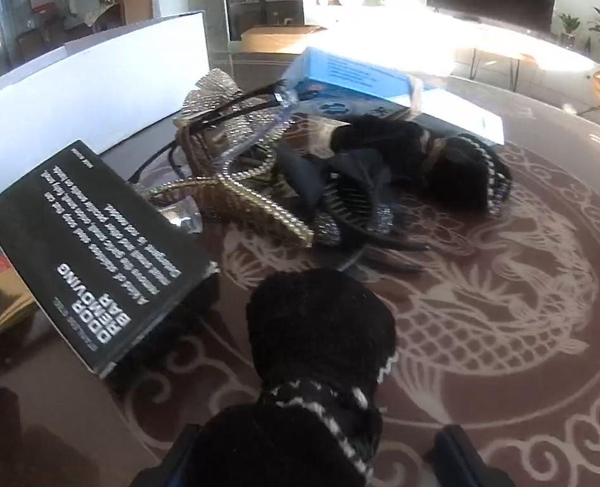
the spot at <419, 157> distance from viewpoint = 205 mm
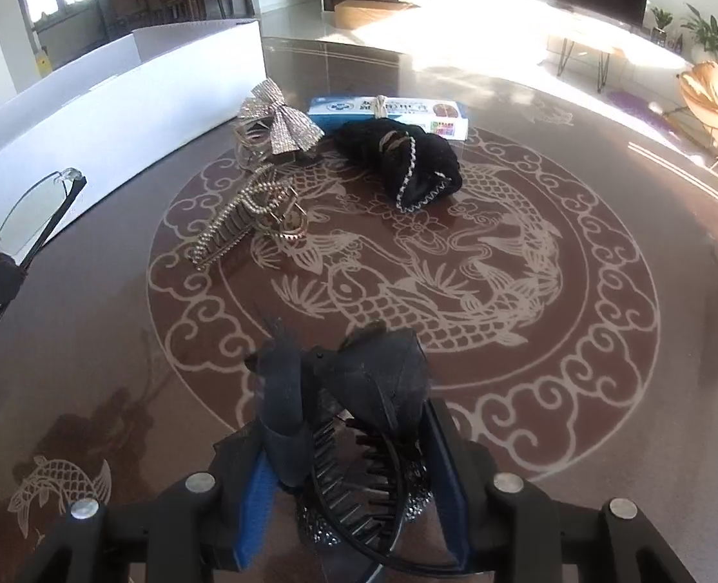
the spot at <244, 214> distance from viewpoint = 248 mm
